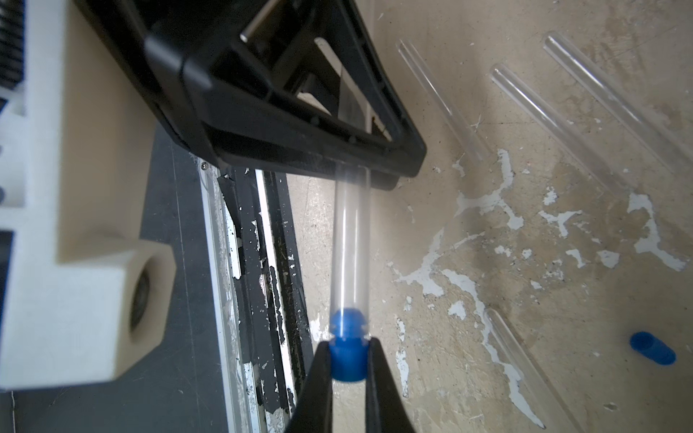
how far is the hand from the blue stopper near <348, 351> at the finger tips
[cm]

1.3 centimeters

